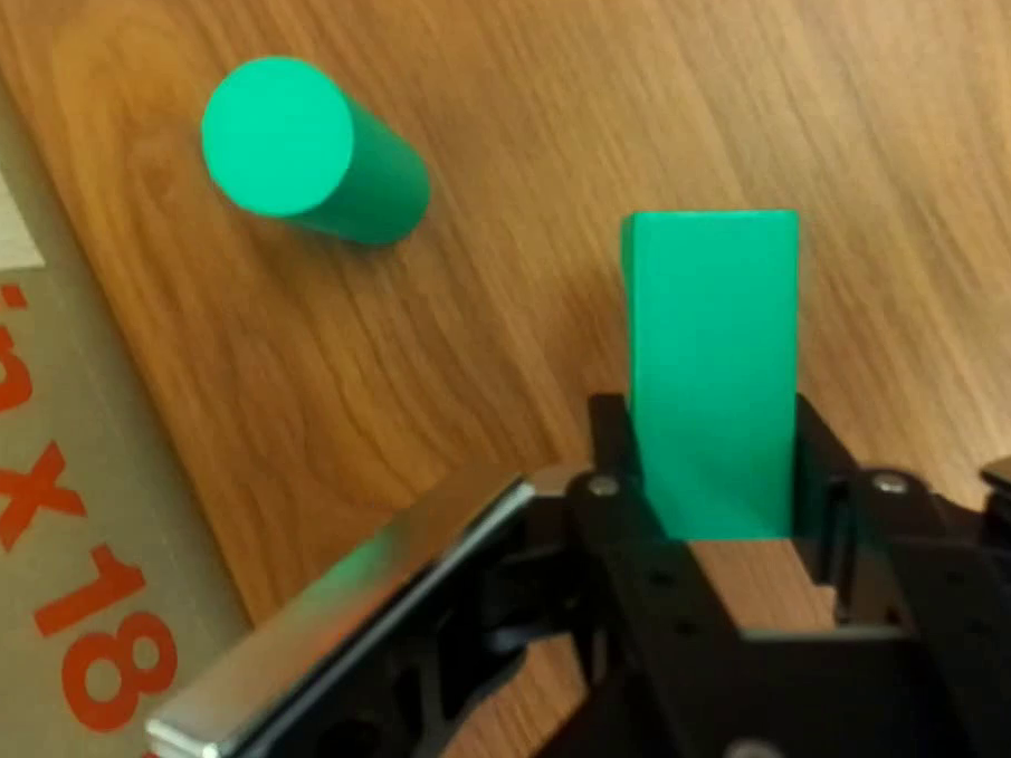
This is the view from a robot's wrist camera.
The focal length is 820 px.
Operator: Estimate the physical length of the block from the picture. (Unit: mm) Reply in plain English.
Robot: Roughly 62 mm at its longest.
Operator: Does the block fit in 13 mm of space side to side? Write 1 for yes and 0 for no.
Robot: 0
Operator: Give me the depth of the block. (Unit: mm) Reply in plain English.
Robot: Looks like 155 mm.
